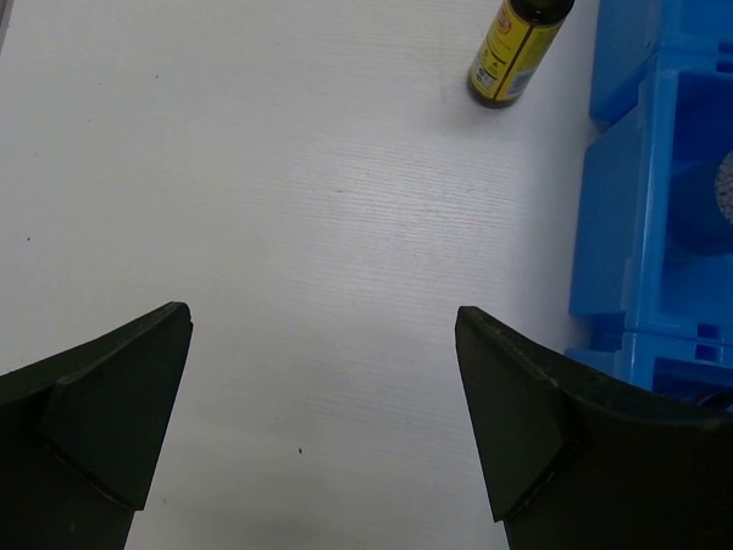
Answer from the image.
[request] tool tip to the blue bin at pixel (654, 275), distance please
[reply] Approximately 19.0 centimetres
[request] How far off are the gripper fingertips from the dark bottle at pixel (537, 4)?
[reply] Approximately 23.1 centimetres
